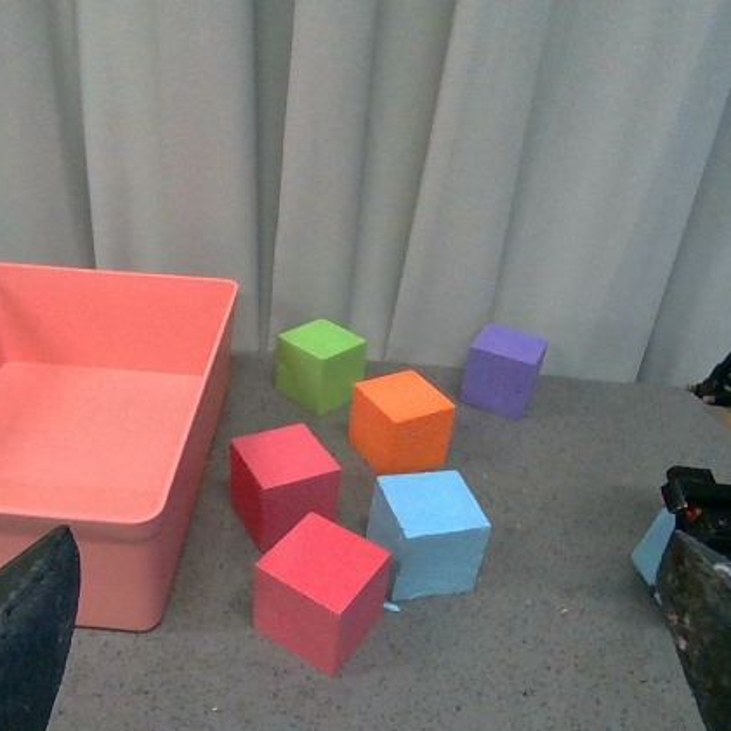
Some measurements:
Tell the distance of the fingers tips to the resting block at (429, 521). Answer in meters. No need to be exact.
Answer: 0.35 m.
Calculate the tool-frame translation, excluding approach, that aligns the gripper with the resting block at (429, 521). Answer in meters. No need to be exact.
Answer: Right by 0.07 m, down by 0.20 m.
